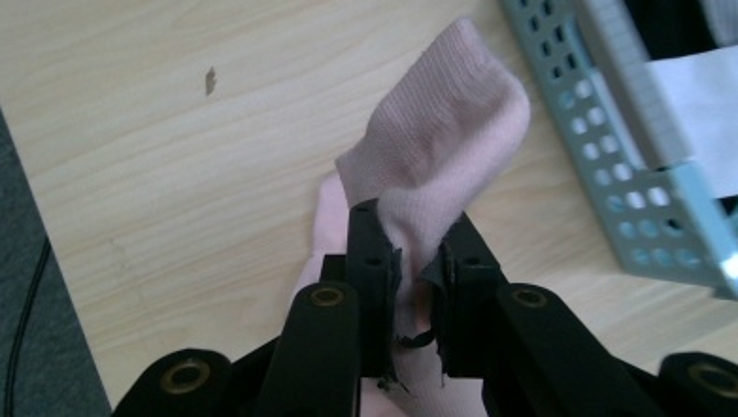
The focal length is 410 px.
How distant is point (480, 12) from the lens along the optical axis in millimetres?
246

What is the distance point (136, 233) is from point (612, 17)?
0.808 ft

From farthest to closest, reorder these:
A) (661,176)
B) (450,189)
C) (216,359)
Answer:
(661,176) → (450,189) → (216,359)

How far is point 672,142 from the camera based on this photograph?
0.15 metres

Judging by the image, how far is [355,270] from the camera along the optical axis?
0.08 meters

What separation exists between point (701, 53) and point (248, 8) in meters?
0.26

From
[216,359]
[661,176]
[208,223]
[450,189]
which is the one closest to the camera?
[216,359]

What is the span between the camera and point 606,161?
8.13 inches

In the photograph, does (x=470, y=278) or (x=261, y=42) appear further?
(x=261, y=42)

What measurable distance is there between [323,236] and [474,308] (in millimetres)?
156

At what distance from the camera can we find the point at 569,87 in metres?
0.21

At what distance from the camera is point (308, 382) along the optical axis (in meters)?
0.05

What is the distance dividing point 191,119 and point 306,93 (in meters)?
0.07

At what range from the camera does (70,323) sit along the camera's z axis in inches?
32.11

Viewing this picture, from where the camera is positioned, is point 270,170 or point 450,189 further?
point 270,170

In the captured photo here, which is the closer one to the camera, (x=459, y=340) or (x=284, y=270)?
(x=459, y=340)

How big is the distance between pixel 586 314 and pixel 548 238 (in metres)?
0.05

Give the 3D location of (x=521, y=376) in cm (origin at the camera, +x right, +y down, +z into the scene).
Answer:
(2.3, 2.5, 6.1)

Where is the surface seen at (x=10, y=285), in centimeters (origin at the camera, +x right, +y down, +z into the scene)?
(-72.3, 15.6, 81.7)

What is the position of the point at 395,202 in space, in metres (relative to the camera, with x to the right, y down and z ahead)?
(0.006, -0.001, 0.096)

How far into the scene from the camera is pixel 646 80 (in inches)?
6.17

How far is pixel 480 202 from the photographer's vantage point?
0.768ft

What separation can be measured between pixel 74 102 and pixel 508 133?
9.66 inches
